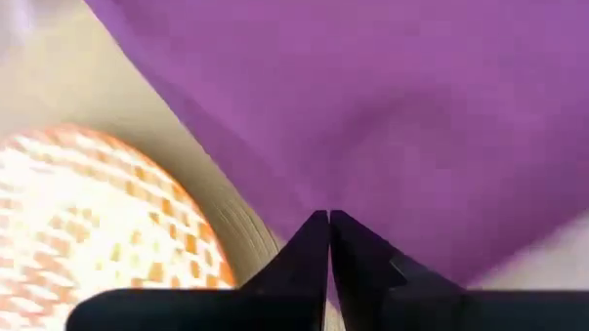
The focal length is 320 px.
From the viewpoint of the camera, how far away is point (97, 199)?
0.623 feet

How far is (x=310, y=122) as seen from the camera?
15.3 centimetres

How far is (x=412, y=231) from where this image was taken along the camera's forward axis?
0.457 ft

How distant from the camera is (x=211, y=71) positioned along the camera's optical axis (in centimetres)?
16.9

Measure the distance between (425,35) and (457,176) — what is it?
0.207 feet

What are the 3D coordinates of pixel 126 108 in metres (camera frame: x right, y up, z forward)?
(-0.100, 0.034, 0.188)

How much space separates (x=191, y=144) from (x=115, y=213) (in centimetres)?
6.5

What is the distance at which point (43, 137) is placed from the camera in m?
0.186

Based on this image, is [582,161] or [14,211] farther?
[14,211]

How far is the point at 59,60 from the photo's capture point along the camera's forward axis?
204mm

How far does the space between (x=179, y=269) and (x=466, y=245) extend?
14.4 centimetres

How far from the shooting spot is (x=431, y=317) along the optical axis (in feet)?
0.136

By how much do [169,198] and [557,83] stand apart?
0.181 metres

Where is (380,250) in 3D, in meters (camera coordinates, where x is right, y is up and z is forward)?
(0.020, -0.020, 0.073)

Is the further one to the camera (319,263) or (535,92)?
(535,92)

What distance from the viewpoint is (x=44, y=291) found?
202mm

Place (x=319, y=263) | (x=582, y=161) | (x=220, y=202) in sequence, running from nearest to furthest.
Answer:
1. (x=319, y=263)
2. (x=582, y=161)
3. (x=220, y=202)

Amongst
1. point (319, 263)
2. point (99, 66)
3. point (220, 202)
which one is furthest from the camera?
point (99, 66)

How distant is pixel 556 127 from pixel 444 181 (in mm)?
46

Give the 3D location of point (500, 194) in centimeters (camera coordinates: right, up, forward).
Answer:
(8.5, -1.2, 13.0)

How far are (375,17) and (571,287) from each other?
0.141 meters

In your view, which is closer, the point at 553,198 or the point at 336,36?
the point at 553,198

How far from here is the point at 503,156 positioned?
129 mm
